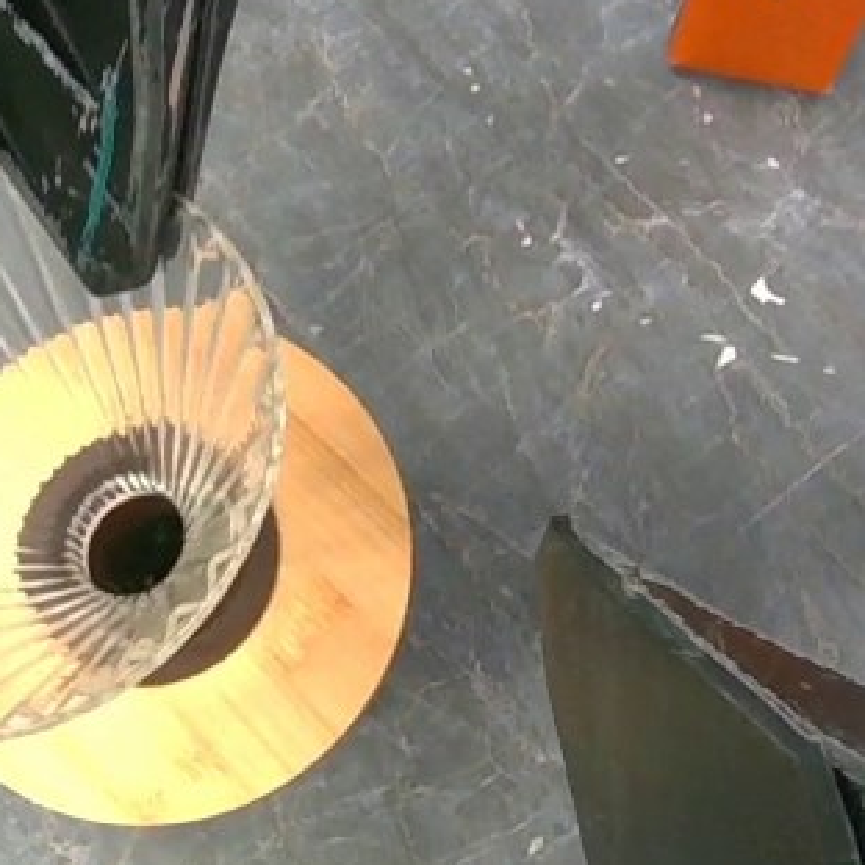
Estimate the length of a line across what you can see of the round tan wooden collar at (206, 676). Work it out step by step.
Physical size ≈ 10.5 cm
Edge pixels: (93, 820), (387, 448)
Size in the image = √((387 - 93)² + (820 - 448)²) = 474 px
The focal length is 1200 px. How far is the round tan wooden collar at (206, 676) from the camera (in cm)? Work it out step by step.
Depth = focal length · physical size / size in the image = 1200 · 10.5 / 474 = 26.6 cm
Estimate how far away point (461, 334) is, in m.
0.384
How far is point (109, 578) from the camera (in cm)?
26.2
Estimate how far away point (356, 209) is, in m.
0.403
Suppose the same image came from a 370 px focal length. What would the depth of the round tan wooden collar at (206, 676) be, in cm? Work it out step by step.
Depth = focal length · physical size / size in the image = 370 · 10.5 / 474 = 8.2 cm
